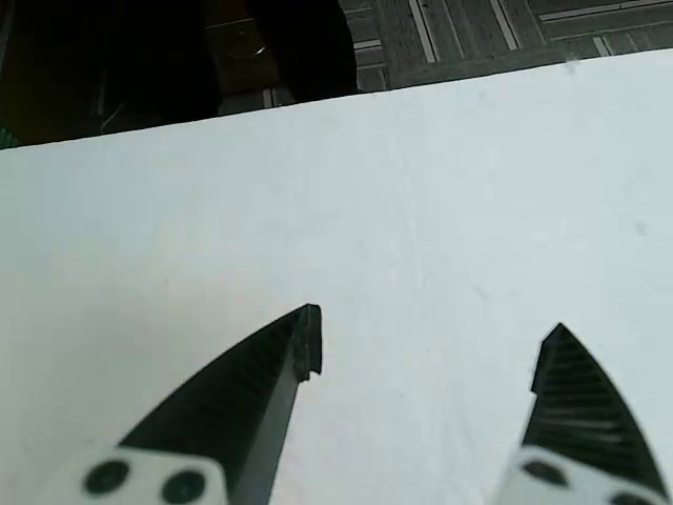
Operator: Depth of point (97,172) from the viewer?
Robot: approx. 38.5 centimeters
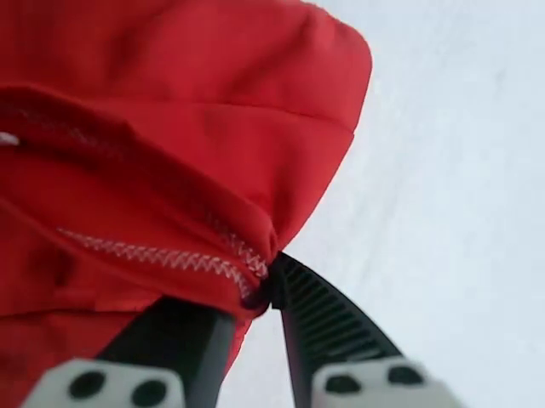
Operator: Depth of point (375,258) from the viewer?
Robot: approx. 21.1 centimeters
